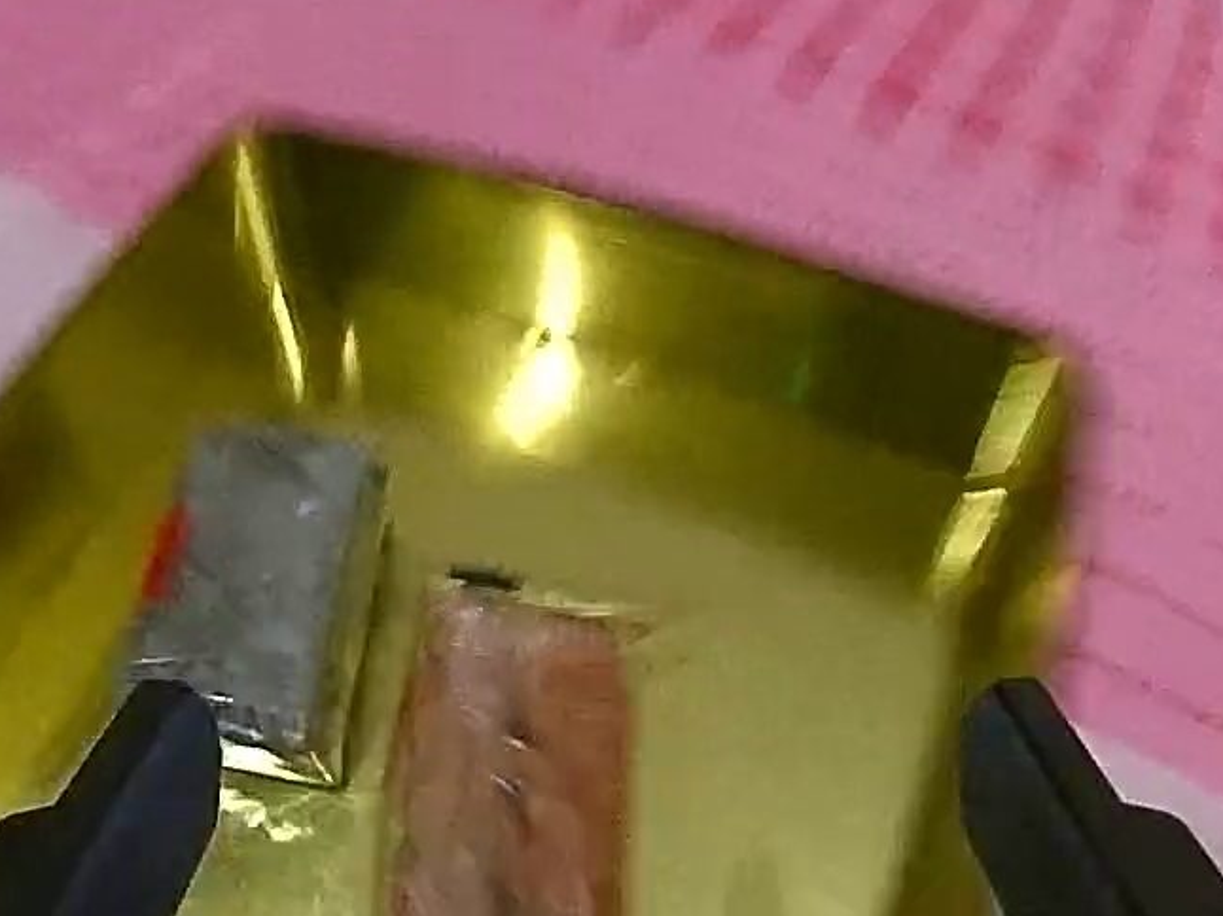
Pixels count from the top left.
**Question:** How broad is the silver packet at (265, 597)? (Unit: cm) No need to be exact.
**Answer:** Maybe 4 centimetres.

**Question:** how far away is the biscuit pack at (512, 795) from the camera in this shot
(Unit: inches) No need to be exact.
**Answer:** It's roughly 7 inches from the lens.

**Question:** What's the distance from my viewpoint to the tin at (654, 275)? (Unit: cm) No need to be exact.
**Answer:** Looks like 22 centimetres.

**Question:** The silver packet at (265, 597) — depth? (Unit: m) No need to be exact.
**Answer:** Close to 0.18 metres.

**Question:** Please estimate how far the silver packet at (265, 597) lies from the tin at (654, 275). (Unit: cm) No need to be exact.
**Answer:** About 9 centimetres, straight-line.

